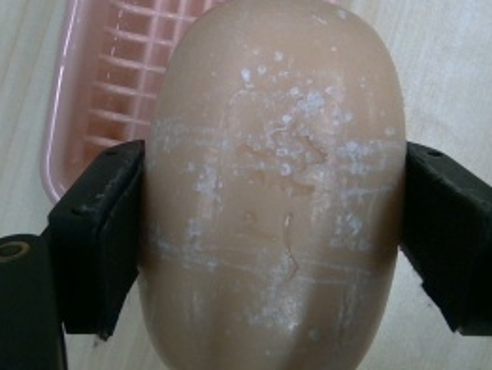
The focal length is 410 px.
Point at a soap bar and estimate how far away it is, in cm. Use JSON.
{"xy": [278, 146], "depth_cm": 7.5}
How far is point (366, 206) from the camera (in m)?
0.078
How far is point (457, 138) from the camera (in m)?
0.158
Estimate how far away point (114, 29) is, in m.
0.145
